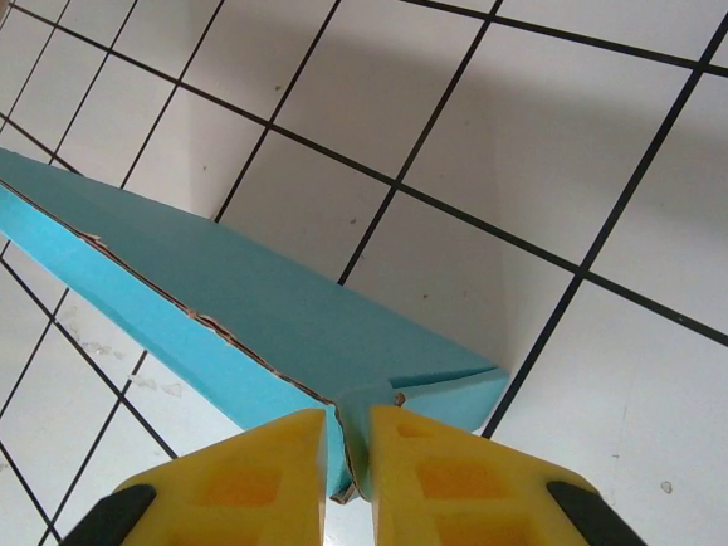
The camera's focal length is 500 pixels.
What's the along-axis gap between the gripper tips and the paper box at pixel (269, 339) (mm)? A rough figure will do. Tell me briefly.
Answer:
Close to 29 mm.
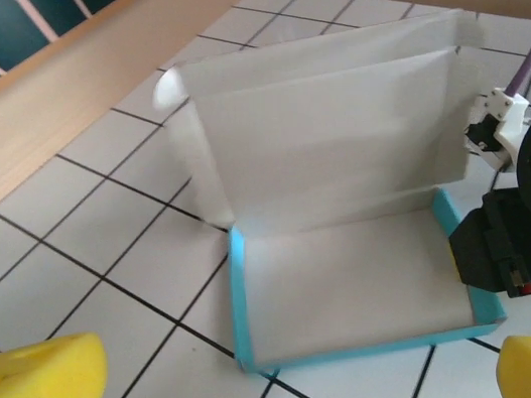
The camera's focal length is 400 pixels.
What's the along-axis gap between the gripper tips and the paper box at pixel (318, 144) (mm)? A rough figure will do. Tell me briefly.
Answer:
Close to 237 mm.
